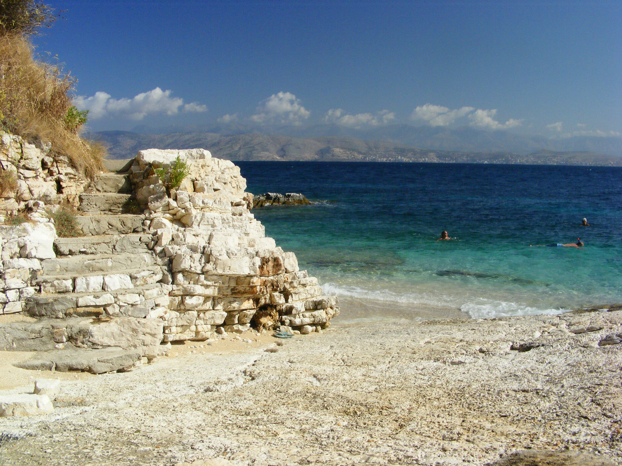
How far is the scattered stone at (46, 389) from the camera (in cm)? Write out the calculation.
Endpoints: (34, 389), (60, 389)
Physical size ≈ 30.8 cm
Size in pixels = 60 − 34 = 26 px
Focal length ≈ 410 px
Distance from the camera = focal length × physical size ÷ size in pixels = 410 × 30.8 ÷ 26 = 485.7 cm
